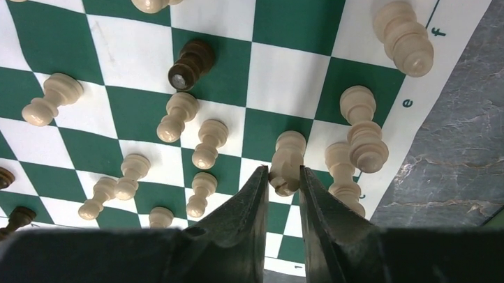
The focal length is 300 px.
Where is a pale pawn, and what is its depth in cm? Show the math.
Pixel: (63, 90)
Opposite edges: (28, 122), (72, 78)
Apparent span = sqrt((72 - 28)^2 + (122 - 78)^2) = 62 px
Actual span ≈ 2.9 cm
Depth = focal length * actual span / apparent span = 300 * 2.9 / 62 = 14.0 cm
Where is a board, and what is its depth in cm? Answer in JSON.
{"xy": [281, 20], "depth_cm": 13.0}
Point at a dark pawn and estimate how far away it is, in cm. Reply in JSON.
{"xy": [193, 64], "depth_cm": 12.6}
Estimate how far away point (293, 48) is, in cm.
13.8
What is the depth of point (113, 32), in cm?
13.8
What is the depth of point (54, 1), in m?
0.13
